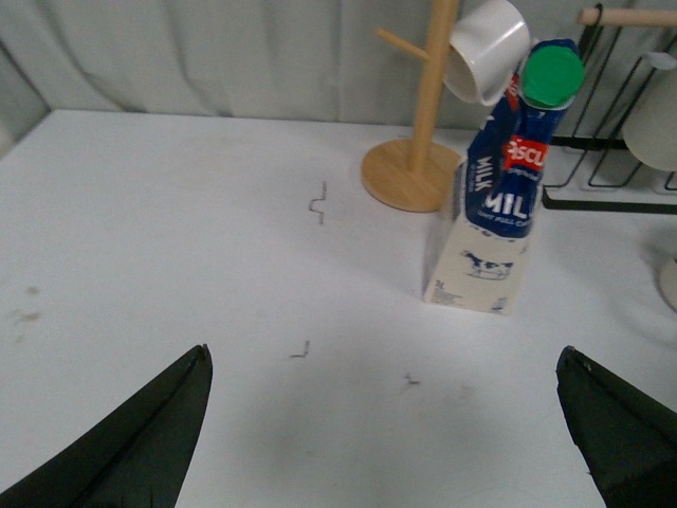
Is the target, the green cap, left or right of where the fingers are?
Right for the green cap.
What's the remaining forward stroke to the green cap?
Approximately 16.0 centimeters.
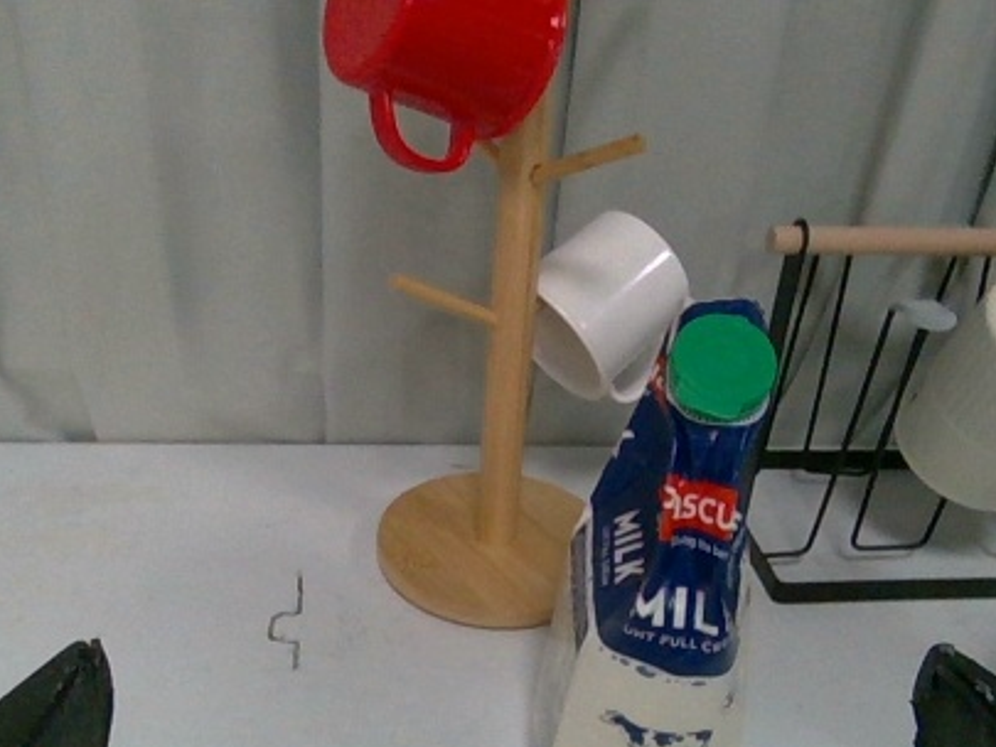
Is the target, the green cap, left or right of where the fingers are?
Right for the green cap.
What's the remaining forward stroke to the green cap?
Approximately 17.3 centimeters.
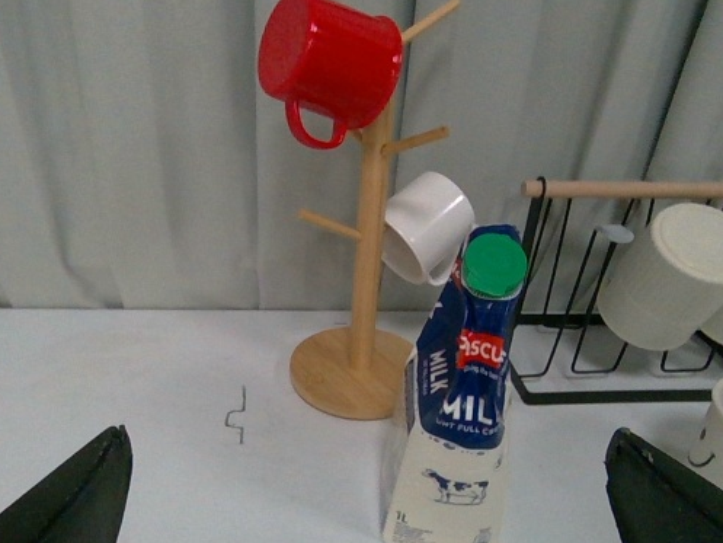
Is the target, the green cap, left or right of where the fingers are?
Right for the green cap.
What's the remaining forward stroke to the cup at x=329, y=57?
Approximately 28.5 centimeters.
